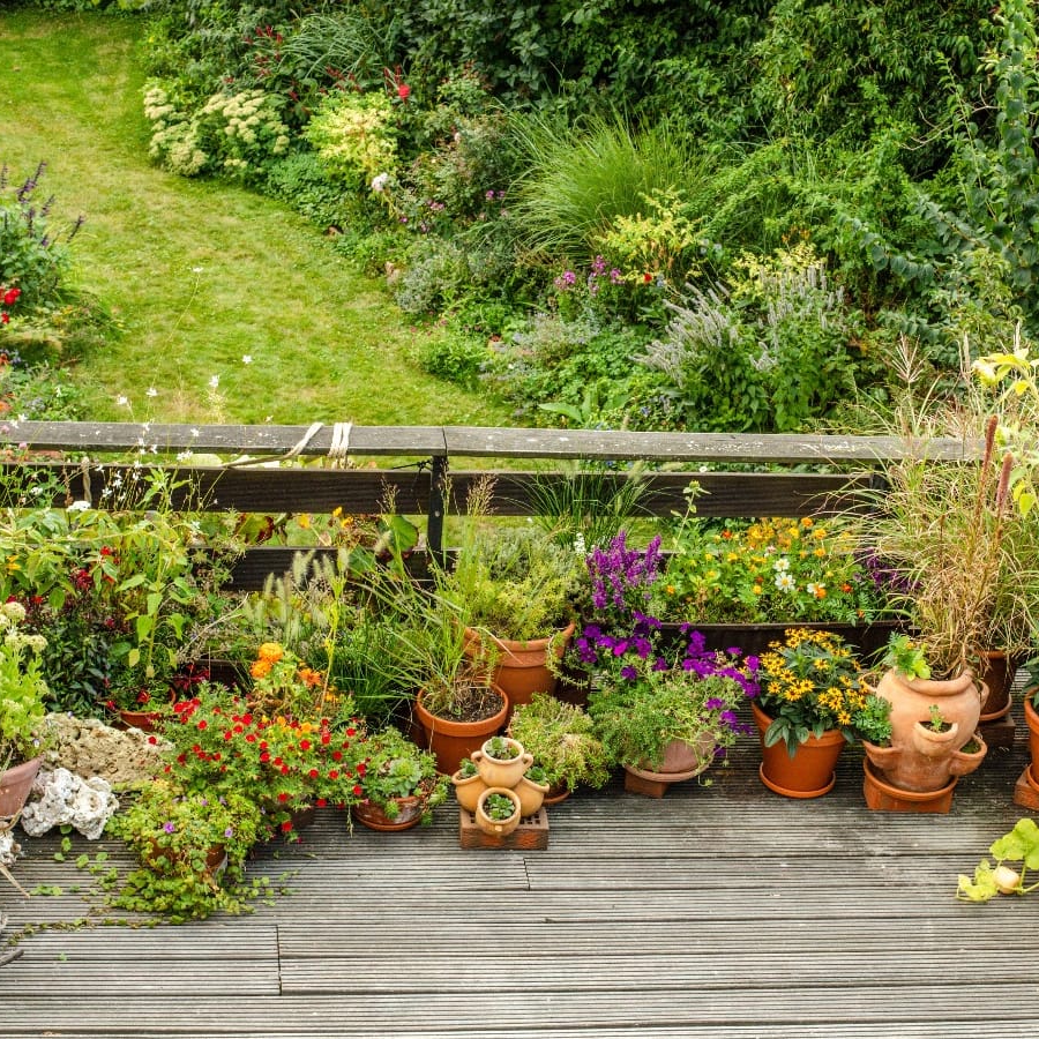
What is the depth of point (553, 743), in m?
3.954
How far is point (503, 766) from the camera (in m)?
3.779
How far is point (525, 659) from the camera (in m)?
4.152
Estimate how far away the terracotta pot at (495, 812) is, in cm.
375.4
